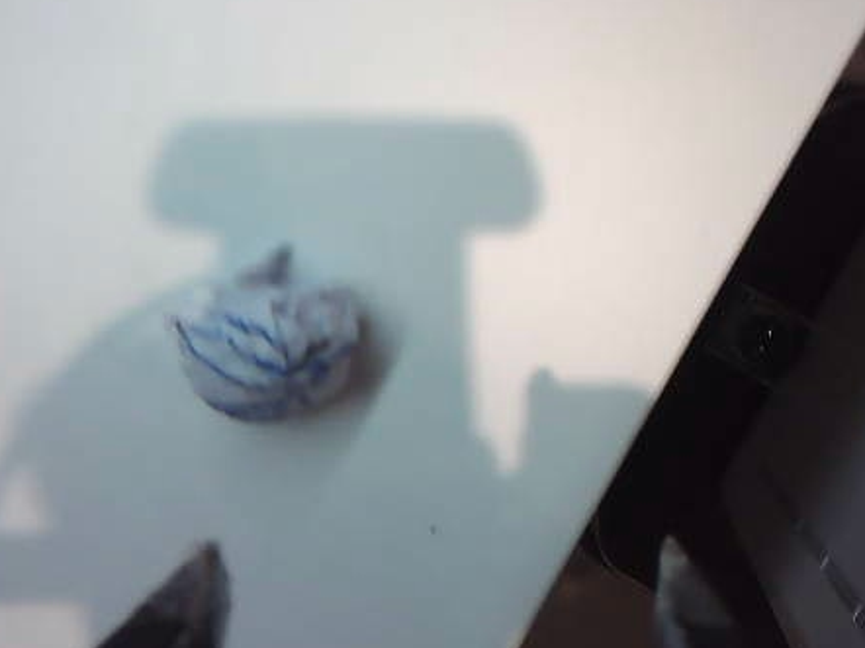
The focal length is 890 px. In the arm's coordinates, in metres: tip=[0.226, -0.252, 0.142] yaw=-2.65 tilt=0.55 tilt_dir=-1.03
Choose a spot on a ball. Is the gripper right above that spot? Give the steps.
Ball: pixel (271, 333)
Spot straight below the gripper: (496, 400)
Offset right in the picture ≈ -0.046 m
Offset up in the picture ≈ 0.018 m
Picture right, in the arm's axes = (cos(yaw), sin(yaw)) = (cos(-2.65), sin(-2.65)) = (-0.882, -0.472)
Picture up, in the arm's axes = (-sin(yaw), cos(yaw)) = (0.472, -0.882)
Move = offset right × picture right + offset up × picture up = -0.046 × (-0.882, -0.472) + 0.018 × (0.472, -0.882) = (0.049, 0.006) m
New position = tip + move = (0.226, -0.252) + (0.049, 0.006) = (0.275, -0.246) m
Distance to move = √(0.049² + 0.006²) = 0.049 m
Lined up (within 0.02 m)? 0.049 ≥ 0.02, so no
